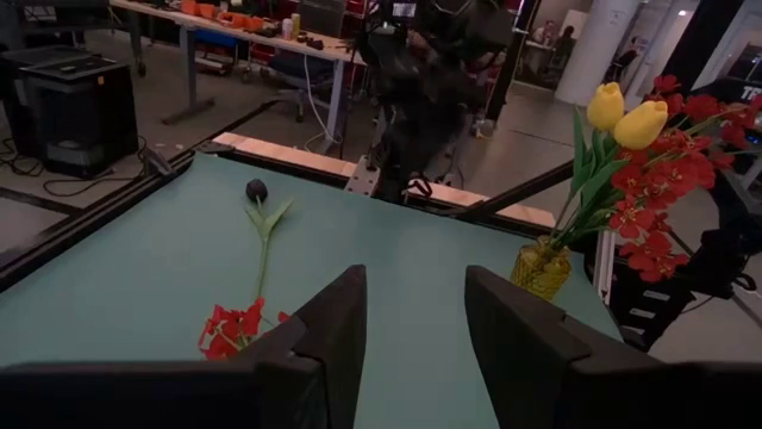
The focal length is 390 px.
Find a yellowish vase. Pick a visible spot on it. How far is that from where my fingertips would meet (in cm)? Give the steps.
Where the fingertips would meet: pixel (419, 285), depth ≈ 11.0 cm
Yellowish vase: pixel (542, 273), depth ≈ 54.0 cm
Forward = object depth − fingertip depth = 54.0 − 11.0 = 43.0 cm
Right of the fingertips ≈ 21.3 cm
Down from the fingertips ≈ 5.9 cm
Straight-line distance = √(forward² + right² + down²) = √(43.0² + 21.3² + 5.9²) = 48.3 cm
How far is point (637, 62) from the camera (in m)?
4.656
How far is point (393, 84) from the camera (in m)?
0.487
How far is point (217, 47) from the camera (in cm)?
466.3
